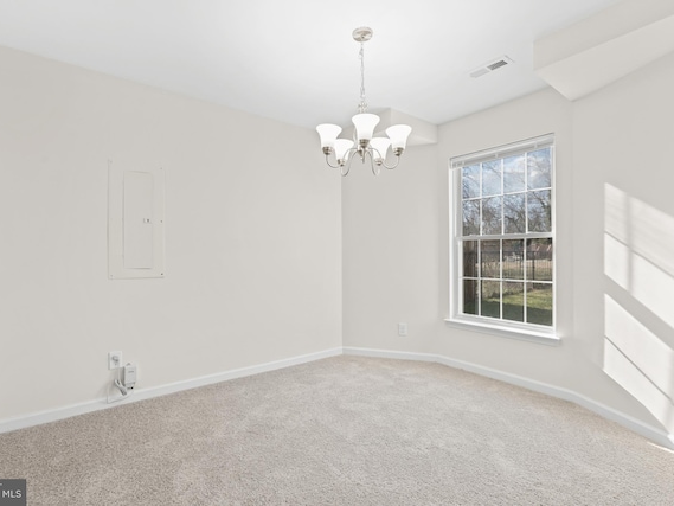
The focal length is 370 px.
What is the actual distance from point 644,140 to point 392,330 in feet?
8.59

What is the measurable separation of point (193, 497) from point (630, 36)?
3.30 m

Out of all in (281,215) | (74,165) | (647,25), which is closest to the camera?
(647,25)

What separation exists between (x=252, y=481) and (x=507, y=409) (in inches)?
74.4

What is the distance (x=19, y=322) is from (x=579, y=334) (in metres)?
3.97

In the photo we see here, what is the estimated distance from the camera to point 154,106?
2.92m

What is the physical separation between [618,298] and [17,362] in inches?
158

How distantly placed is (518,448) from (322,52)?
278 cm

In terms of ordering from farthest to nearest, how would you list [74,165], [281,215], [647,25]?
1. [281,215]
2. [74,165]
3. [647,25]

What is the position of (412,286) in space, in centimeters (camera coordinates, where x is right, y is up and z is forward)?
(80, -35, 393)

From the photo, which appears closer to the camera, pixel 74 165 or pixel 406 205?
pixel 74 165

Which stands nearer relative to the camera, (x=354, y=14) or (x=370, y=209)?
(x=354, y=14)

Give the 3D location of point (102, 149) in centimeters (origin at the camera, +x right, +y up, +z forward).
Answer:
(-175, 77, 267)

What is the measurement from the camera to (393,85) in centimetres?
302

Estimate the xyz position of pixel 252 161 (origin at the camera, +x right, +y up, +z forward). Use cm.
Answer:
(-81, 88, 350)

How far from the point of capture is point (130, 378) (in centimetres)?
275

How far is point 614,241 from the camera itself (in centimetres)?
256

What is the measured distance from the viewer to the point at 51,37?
2243 mm

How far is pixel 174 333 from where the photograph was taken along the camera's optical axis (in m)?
3.01

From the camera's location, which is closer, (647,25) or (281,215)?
(647,25)

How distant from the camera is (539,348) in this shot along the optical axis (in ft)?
10.2

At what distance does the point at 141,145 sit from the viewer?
2.86 m

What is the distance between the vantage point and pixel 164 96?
9.73ft
